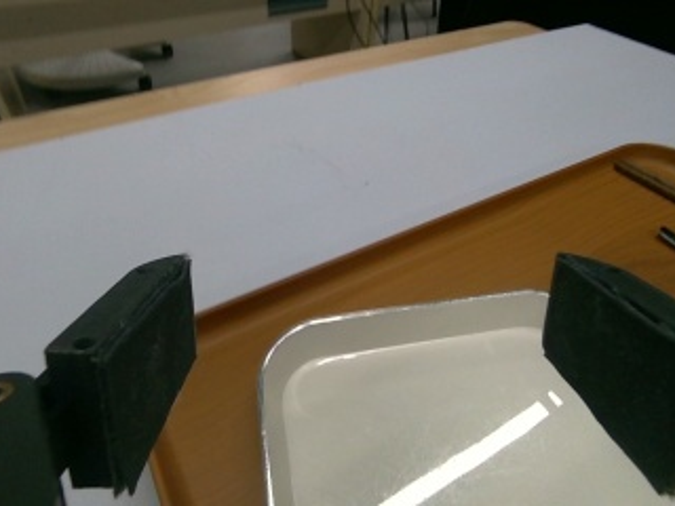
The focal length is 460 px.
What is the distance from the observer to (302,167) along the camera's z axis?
1.031 ft

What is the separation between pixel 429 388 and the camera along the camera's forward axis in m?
0.192

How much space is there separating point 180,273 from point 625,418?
0.082 meters

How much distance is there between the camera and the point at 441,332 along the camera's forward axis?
0.209 metres

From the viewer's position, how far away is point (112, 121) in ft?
1.259

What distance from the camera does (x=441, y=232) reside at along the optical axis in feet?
0.855

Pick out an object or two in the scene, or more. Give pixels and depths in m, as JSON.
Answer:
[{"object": "plate", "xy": [422, 420], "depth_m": 0.182}]

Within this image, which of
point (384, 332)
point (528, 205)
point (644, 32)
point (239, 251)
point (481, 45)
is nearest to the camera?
point (384, 332)

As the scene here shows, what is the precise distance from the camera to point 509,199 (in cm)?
28.1

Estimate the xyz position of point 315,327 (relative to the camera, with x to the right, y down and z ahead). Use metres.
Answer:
(-0.010, 0.032, 0.194)

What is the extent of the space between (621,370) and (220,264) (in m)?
0.199

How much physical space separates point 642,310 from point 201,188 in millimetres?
262

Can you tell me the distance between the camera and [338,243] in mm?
259

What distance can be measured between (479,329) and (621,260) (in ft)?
0.342

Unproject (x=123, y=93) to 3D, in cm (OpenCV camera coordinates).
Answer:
(-78.5, -58.3, 164.0)

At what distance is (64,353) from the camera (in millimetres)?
59

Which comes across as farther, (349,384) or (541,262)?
(541,262)

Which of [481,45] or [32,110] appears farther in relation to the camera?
[32,110]
